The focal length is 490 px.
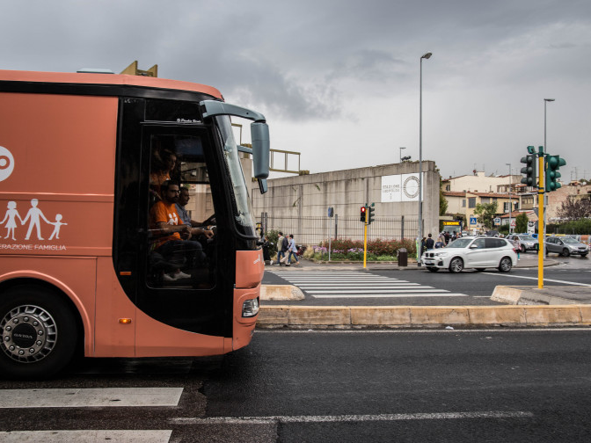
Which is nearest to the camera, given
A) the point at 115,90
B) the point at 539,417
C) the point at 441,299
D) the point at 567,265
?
the point at 539,417

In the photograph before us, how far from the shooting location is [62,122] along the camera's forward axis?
4809 millimetres

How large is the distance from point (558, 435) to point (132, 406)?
133 inches

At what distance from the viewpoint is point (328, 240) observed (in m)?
30.8

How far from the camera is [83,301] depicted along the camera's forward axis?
15.4ft

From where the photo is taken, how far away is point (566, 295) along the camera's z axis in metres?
10.2

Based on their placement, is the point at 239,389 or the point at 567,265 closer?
the point at 239,389

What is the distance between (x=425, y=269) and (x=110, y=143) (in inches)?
822

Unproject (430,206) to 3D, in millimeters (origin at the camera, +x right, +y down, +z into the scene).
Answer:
(8218, -937, 29937)

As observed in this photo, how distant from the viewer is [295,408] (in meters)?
4.19

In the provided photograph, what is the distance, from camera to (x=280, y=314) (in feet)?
25.6

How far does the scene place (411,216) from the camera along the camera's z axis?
3017 centimetres

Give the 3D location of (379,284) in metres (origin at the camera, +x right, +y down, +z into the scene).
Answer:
(2.78, 2.08, 16.27)

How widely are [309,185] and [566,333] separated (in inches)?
1189

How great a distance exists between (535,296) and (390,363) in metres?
6.14

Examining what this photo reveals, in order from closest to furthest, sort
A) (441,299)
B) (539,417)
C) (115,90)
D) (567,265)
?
(539,417), (115,90), (441,299), (567,265)

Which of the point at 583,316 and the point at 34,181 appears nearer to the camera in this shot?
the point at 34,181

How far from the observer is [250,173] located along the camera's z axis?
69.6 ft

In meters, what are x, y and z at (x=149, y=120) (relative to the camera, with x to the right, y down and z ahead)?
(-1.44, -1.00, 4.87)

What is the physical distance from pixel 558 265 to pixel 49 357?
30701 mm

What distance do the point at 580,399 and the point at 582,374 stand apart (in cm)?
102

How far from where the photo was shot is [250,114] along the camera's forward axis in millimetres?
4805
